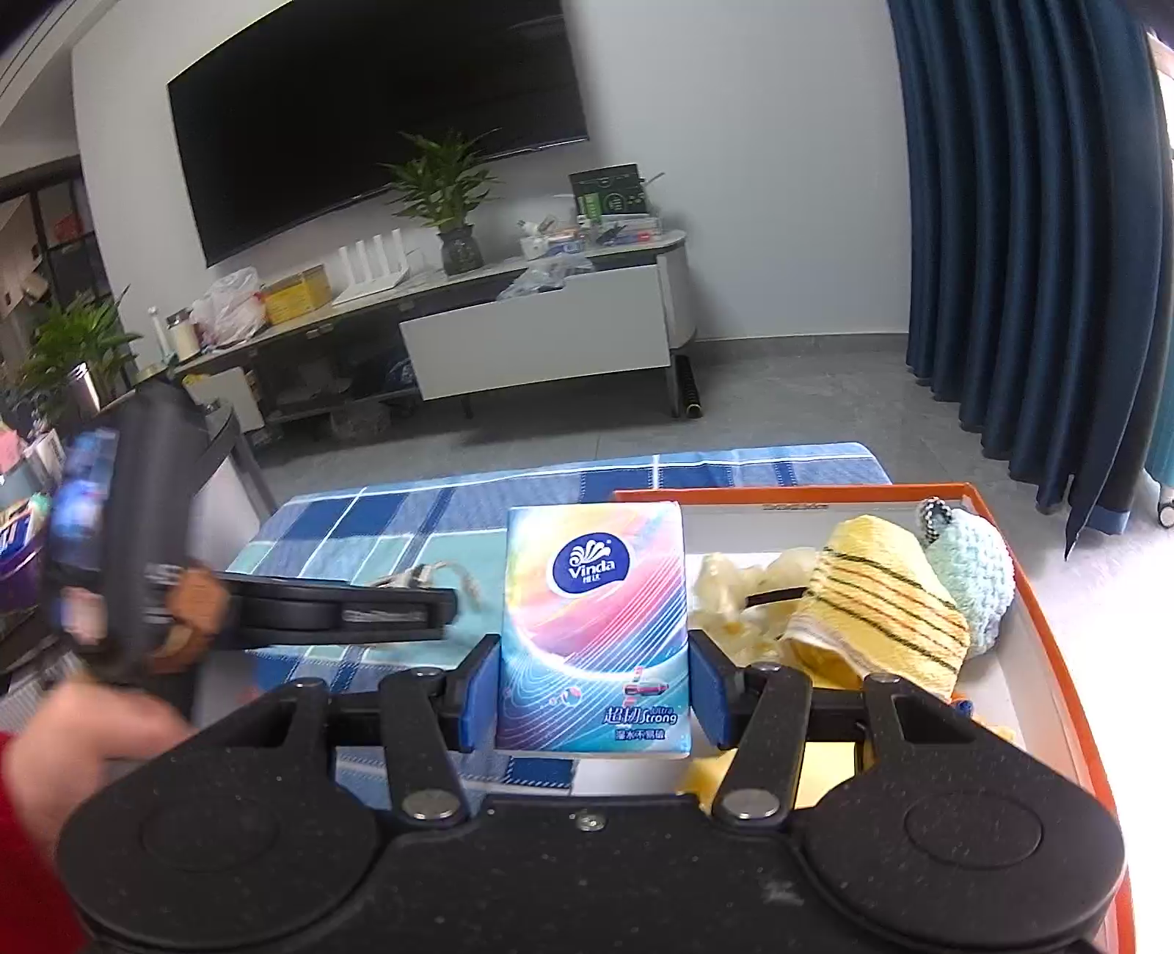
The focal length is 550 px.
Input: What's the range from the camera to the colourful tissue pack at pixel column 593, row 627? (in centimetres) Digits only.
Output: 13.0
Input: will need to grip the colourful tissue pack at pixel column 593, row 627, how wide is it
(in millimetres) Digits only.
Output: 45
